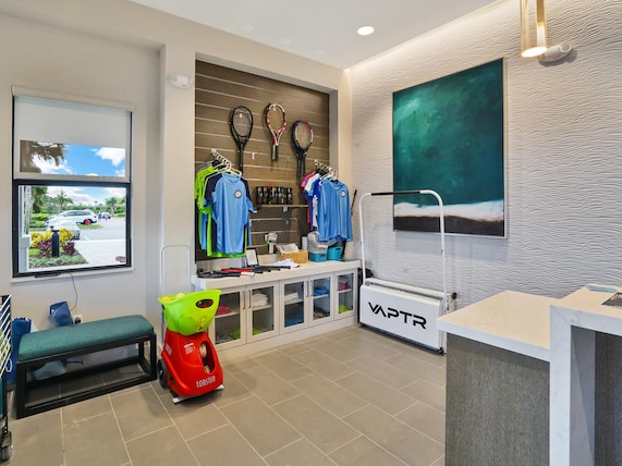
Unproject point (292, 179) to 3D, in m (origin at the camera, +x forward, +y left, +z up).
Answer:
(4.60, 0.24, 0.70)

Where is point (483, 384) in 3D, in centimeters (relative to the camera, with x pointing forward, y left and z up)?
(154, -73, -65)

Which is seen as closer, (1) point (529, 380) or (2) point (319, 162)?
(1) point (529, 380)

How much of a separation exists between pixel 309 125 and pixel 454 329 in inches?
145

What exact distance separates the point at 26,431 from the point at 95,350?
1.99 feet

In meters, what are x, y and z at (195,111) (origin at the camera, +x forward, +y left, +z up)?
(3.80, 1.25, 1.31)

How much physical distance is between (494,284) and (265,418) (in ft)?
8.11

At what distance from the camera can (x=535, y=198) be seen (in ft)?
10.5

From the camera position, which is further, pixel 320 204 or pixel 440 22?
pixel 320 204

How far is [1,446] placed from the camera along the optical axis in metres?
2.02

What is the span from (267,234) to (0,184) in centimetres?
255

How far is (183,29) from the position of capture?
11.5ft

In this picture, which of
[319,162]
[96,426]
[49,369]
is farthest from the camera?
[319,162]

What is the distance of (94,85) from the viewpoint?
329 cm

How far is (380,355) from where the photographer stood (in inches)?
144

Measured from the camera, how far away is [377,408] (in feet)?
8.74

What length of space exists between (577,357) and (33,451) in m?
2.90

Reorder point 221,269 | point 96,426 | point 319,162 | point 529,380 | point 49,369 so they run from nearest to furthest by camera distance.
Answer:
point 529,380 → point 96,426 → point 49,369 → point 221,269 → point 319,162

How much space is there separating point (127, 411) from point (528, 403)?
2571mm

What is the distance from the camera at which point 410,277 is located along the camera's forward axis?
167 inches

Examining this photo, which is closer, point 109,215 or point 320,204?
point 109,215

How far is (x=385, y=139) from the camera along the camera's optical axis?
448 centimetres

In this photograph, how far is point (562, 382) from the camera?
1259 mm
